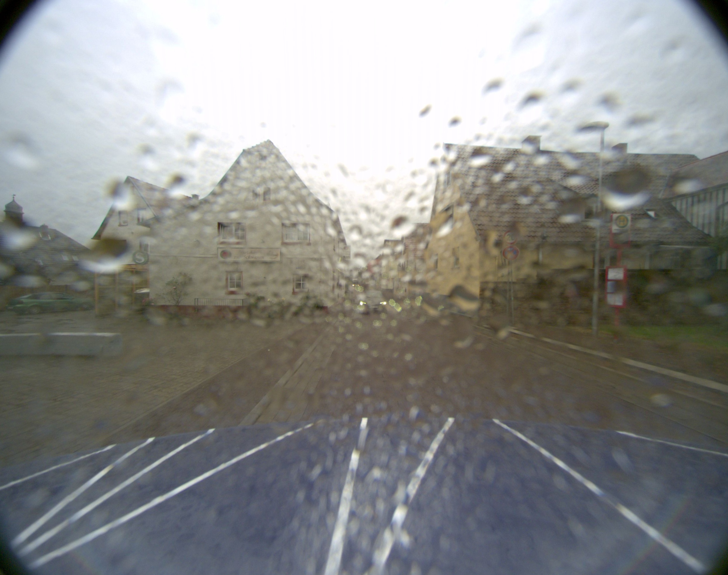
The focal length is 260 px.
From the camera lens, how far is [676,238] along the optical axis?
12376 millimetres

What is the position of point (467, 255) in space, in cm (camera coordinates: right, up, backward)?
(528, 183, -1325)

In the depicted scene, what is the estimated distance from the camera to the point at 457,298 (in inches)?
573

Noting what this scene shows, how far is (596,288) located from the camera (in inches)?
376

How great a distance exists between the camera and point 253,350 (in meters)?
6.78

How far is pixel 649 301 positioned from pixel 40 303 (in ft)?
108

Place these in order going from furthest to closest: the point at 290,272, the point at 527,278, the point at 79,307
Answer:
the point at 79,307 → the point at 290,272 → the point at 527,278

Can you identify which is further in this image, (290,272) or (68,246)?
(68,246)

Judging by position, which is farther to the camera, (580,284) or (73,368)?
(580,284)

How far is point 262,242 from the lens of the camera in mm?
14190

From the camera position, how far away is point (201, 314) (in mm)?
13488

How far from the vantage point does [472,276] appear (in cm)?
1271

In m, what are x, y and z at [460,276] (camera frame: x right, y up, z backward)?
(5.26, 0.75, -14.12)

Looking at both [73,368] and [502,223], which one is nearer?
[73,368]

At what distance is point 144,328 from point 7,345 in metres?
7.73

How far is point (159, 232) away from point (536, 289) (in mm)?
18856

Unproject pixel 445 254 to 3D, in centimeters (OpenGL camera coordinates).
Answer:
(509, 227, -1632)

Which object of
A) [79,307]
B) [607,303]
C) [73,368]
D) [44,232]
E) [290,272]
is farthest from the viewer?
[44,232]

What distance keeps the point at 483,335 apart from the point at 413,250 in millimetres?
22080

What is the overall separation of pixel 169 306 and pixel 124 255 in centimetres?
1359

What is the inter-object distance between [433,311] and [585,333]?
9750 millimetres

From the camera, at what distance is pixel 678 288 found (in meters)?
9.14

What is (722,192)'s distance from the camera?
11.9m
